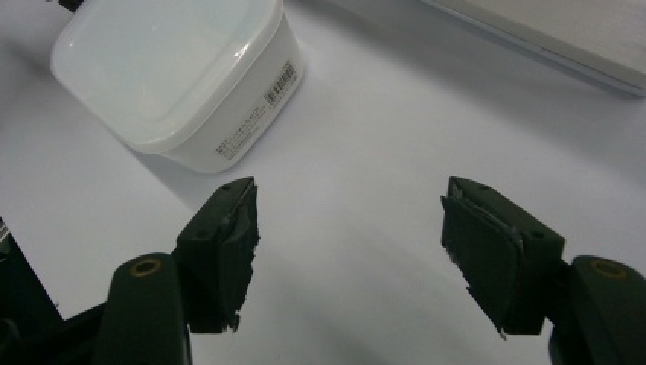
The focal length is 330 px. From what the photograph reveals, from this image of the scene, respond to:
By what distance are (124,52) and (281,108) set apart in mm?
92

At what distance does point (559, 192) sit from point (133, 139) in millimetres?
213

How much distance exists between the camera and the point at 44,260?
0.236 meters

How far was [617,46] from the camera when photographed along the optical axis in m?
0.162

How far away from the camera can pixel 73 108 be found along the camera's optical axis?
0.886ft

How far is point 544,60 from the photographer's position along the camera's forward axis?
18.4 centimetres

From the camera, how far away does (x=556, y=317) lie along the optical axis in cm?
6.6

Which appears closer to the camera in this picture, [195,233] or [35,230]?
[195,233]

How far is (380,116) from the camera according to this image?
7.94 inches

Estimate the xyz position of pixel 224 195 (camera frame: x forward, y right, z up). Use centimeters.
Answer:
(9.0, -2.7, -0.4)

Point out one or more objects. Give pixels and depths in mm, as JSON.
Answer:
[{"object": "container", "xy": [175, 75], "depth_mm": 166}]

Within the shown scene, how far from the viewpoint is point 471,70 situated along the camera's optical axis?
0.636ft

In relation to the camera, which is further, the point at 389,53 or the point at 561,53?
the point at 389,53

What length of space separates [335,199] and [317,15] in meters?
0.135

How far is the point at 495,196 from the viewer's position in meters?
0.085

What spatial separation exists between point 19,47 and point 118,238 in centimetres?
23.5

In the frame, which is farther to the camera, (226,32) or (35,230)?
(35,230)

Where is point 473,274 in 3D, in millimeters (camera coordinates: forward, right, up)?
(85, 39, -24)
